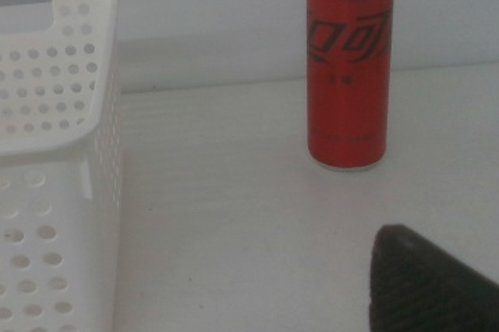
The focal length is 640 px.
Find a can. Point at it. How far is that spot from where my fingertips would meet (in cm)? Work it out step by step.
Where the fingertips would meet: pixel (176, 281), depth ≈ 11.9 cm
Can: pixel (349, 62), depth ≈ 41.0 cm
Ahead = object depth - fingertip depth = 41.0 - 11.9 = 29.1 cm
Right of the fingertips ≈ 12.1 cm
Down from the fingertips ≈ -6.4 cm
Total distance = sqrt(ahead^2 + right^2 + down^2) = sqrt(29.1^2 + 12.1^2 + (-6.4)^2) = 32.2 cm
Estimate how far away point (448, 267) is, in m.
0.10
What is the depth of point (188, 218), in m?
0.45
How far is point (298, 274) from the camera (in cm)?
38.6
